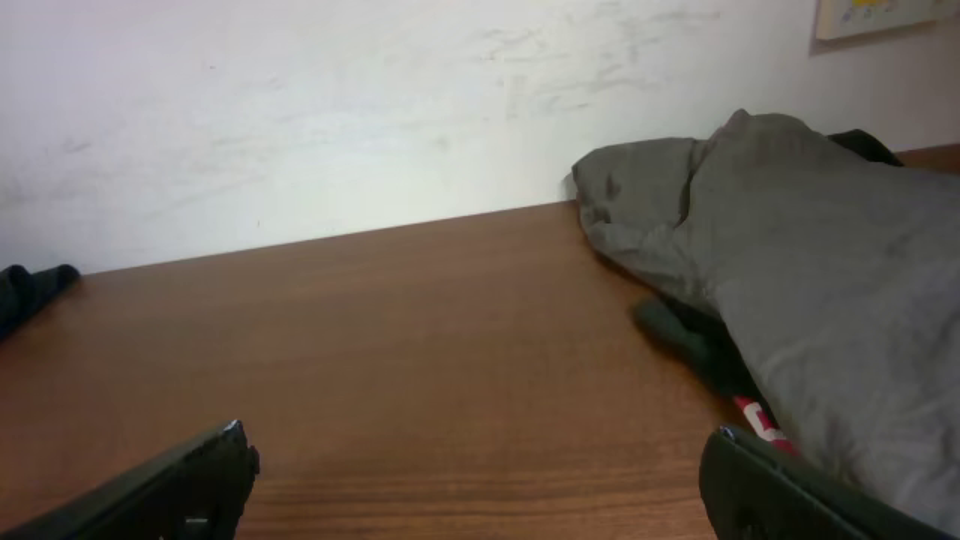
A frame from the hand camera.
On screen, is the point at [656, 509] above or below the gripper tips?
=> Below.
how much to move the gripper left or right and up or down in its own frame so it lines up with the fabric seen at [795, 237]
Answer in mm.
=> 236 millimeters right, 57 millimeters down.
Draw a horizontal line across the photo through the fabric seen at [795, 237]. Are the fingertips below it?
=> Yes.
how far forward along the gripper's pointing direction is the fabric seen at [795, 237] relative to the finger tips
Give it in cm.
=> 26.7 centimeters.
